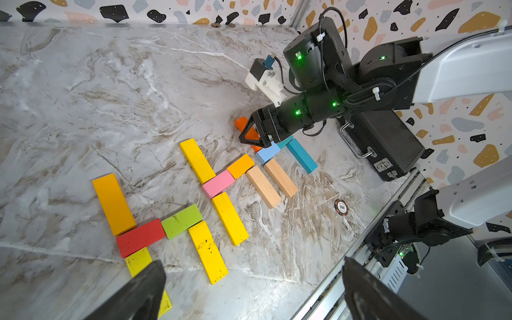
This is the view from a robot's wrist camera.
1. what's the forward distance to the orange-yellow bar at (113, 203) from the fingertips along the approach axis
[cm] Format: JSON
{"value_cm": 16.1}
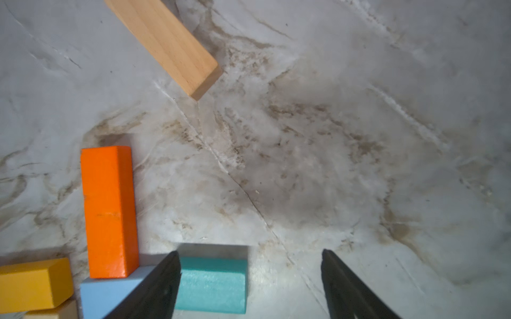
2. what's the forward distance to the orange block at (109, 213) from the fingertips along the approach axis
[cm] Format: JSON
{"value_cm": 3.4}
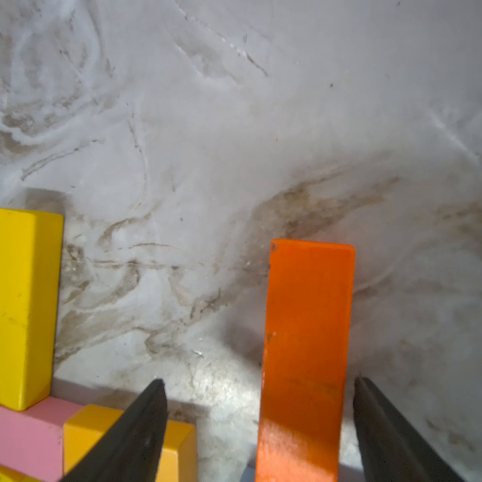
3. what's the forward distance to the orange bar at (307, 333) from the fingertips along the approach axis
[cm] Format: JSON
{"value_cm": 0.7}
